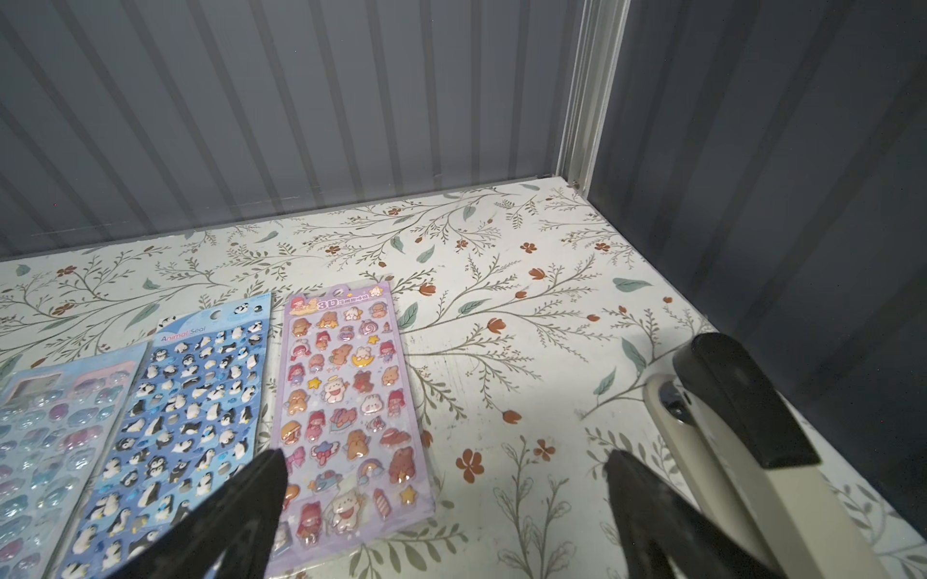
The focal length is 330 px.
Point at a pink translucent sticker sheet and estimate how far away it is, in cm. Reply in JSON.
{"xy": [345, 425], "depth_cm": 21.4}
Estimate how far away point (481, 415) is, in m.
0.216
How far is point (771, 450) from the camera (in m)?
0.146
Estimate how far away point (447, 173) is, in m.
0.462
